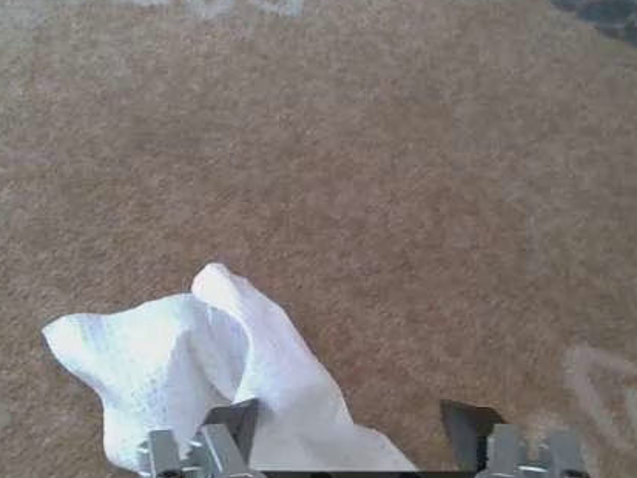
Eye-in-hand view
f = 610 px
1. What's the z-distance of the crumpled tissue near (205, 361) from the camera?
It's about 24.8 cm away.
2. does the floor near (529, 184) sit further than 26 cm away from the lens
yes
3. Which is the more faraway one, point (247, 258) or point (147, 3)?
Point (147, 3) sits farther back.
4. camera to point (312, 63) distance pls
41.6 cm, roughly.
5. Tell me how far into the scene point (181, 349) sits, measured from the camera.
Point (181, 349) sits about 24.6 cm away.
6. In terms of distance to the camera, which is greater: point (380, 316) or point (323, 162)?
Point (323, 162) is more distant.
